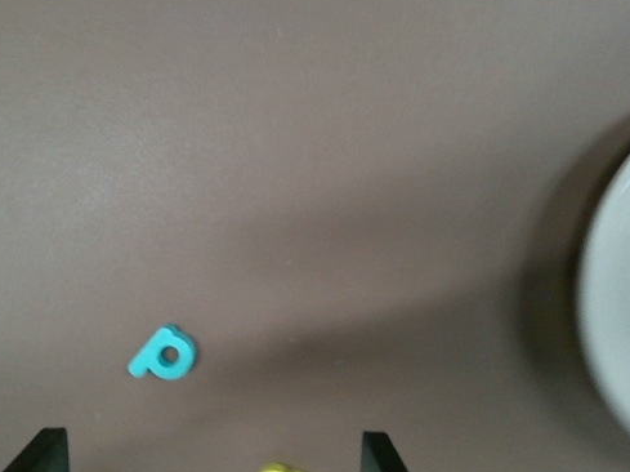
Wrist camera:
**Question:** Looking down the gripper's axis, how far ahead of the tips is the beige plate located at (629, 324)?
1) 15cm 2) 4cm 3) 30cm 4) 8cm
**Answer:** 4

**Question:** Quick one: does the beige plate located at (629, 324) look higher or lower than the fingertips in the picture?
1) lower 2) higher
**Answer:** 2

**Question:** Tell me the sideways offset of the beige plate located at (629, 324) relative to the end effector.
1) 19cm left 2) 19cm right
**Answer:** 2

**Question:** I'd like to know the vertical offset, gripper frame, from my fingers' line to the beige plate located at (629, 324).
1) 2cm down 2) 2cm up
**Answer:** 2

